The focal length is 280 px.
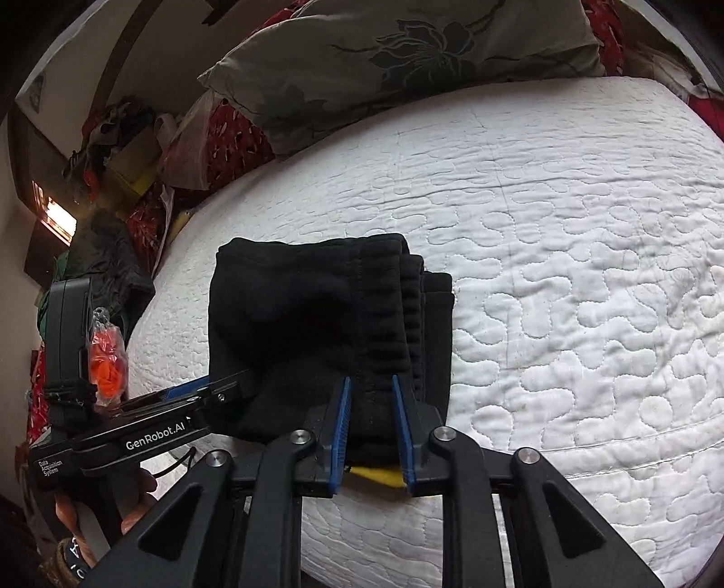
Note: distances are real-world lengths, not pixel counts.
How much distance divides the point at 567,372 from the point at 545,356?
16 millimetres

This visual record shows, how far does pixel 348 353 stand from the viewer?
139mm

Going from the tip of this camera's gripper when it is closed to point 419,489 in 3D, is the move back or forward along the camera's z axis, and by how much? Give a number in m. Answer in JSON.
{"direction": "back", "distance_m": 0.066}

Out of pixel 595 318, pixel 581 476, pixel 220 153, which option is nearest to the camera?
pixel 581 476

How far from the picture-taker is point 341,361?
14.0 cm

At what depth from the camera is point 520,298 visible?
142 millimetres

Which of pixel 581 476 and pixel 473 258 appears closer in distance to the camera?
pixel 581 476

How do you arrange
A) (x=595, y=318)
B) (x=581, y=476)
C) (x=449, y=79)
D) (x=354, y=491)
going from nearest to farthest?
(x=581, y=476), (x=595, y=318), (x=354, y=491), (x=449, y=79)

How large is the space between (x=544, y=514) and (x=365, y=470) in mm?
96

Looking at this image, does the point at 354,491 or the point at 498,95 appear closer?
the point at 354,491

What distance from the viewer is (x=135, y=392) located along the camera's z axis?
384mm

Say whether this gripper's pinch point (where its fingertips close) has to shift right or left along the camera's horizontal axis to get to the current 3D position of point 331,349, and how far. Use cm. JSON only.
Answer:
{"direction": "left", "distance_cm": 2.0}

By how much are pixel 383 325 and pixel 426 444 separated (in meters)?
0.066

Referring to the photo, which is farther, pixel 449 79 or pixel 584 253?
pixel 449 79

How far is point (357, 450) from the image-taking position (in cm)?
12.3

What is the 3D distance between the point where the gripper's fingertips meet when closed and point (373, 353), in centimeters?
1.7

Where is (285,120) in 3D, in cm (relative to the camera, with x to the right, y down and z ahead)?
(-15.5, -35.8, 41.6)

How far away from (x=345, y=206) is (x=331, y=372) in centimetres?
17.2

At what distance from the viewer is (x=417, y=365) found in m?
0.129

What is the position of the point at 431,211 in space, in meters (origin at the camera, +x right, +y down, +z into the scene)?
(0.049, -0.076, 0.201)

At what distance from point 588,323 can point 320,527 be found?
20.8cm

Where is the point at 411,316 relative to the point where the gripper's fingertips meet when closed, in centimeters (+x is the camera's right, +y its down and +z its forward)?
(1.9, -3.4, 0.3)

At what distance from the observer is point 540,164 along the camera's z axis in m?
0.170

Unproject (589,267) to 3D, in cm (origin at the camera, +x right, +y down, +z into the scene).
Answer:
(12.9, -2.5, 12.3)

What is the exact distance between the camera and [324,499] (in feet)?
0.498

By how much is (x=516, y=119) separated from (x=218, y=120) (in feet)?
2.258

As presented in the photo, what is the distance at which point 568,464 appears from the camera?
92mm
